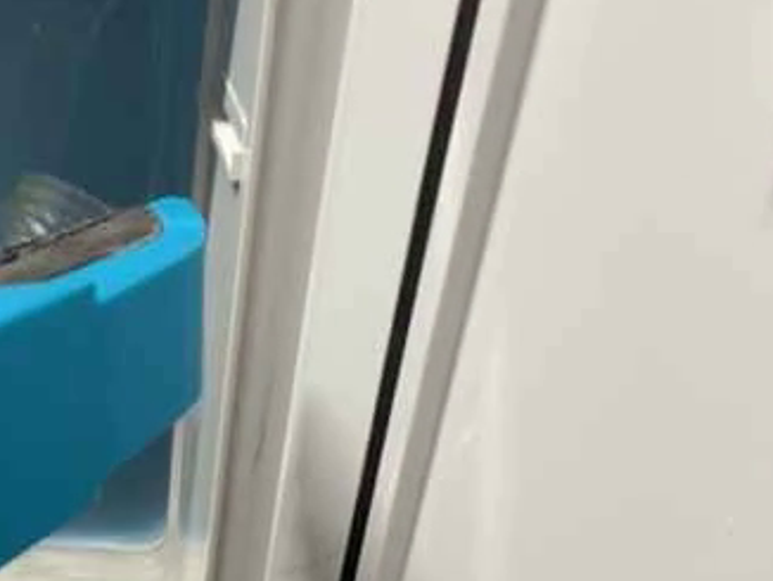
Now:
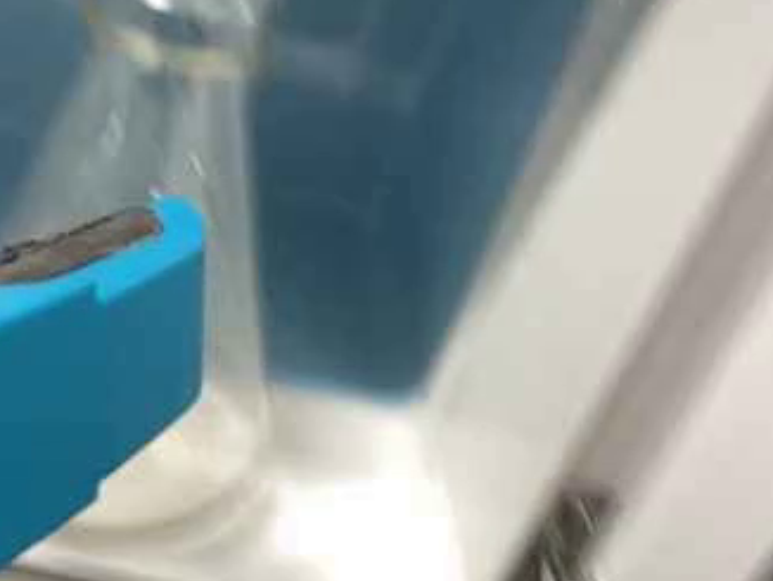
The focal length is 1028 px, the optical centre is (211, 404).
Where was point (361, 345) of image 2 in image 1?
[120, 482]
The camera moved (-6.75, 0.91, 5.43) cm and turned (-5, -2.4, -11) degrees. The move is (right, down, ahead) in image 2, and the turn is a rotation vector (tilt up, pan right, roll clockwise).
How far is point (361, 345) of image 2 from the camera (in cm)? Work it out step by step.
In image 1: (120, 482)
Lens distortion: small
Without the rotation = (120, 482) rotated by (5, 2.4, 11) degrees = (159, 378)
Parallax in x = 159 - 361 = -202 px
Pixels from centre = 159 - 211 = -52 px
Depth = (focal length · move right - pixels from centre · move ahead) / parallax = (1028 · (-6.75) - (-52) · 5.43) / (-202) = (-6939 - (-282.36)) / (-202) = -6656.64 / (-202) = 33.0 cm
